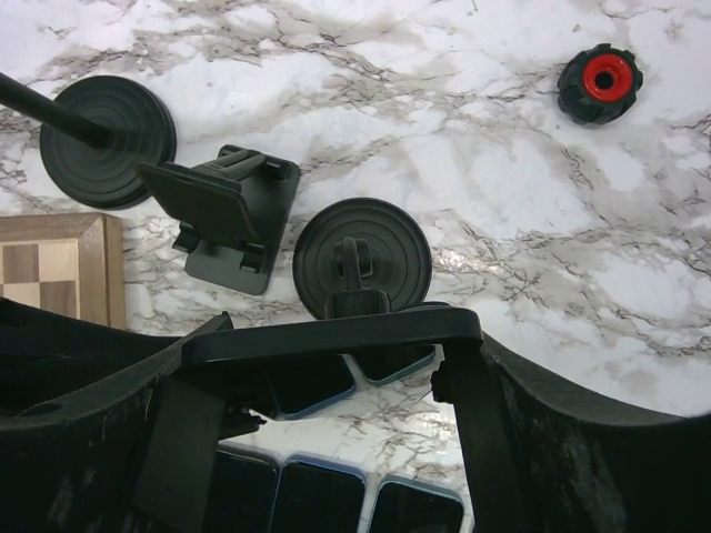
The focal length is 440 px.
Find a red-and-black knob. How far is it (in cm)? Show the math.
Pixel: (601, 82)
Endpoints: (573, 58), (625, 110)
Span in the image = √((625 − 573)² + (110 − 58)²) = 74 px
Actual span ≈ 5.6 cm
Depth = focal length × actual span ÷ span in the image = 440 × 5.6 ÷ 74 = 33.3 cm
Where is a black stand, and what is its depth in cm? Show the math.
Pixel: (104, 124)
Endpoints: (86, 203), (88, 78)
Span in the image = √((88 − 86)² + (203 − 78)²) = 125 px
Actual span ≈ 10.6 cm
Depth = focal length × actual span ÷ span in the image = 440 × 10.6 ÷ 125 = 37.3 cm
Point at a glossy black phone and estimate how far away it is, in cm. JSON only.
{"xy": [246, 478], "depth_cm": 35.3}
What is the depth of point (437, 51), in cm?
36.4
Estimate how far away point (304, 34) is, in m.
0.37
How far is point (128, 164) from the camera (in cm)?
35.5
